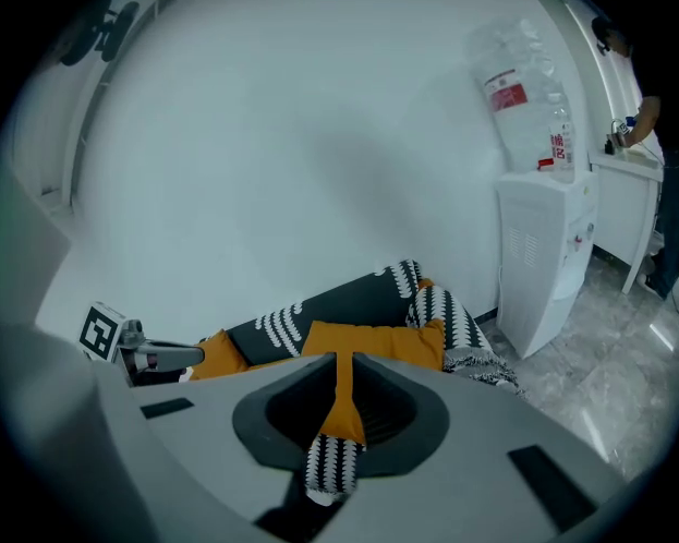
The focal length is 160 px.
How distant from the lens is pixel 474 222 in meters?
0.535

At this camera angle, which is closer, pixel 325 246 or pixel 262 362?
pixel 325 246

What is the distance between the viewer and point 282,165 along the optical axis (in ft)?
1.625

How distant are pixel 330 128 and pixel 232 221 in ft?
1.681

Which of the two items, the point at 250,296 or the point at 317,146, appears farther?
the point at 250,296

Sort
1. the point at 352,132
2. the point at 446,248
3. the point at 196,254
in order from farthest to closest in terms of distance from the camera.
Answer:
the point at 196,254 > the point at 446,248 > the point at 352,132

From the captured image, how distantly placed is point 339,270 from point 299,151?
46.7 centimetres

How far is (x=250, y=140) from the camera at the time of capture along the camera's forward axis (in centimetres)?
45.0

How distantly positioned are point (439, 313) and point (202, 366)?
133.0cm

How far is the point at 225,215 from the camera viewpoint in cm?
58.2

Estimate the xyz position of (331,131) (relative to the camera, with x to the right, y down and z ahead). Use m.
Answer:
(-0.025, -0.455, 0.439)

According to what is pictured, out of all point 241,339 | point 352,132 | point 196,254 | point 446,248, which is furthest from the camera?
point 241,339

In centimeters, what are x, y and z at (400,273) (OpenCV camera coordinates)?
(23.3, 0.6, 60.6)

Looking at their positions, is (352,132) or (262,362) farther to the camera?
(262,362)

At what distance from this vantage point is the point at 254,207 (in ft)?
1.861

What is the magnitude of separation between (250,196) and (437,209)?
700 mm

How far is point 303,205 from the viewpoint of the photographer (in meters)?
0.559

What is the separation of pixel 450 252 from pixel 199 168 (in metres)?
1.091

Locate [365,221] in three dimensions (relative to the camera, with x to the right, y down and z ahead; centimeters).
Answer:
(9.4, -17.8, 57.3)

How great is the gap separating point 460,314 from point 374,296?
31.3cm

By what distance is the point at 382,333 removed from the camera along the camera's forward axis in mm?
481

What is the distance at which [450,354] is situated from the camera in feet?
1.140

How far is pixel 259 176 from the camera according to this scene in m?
0.512
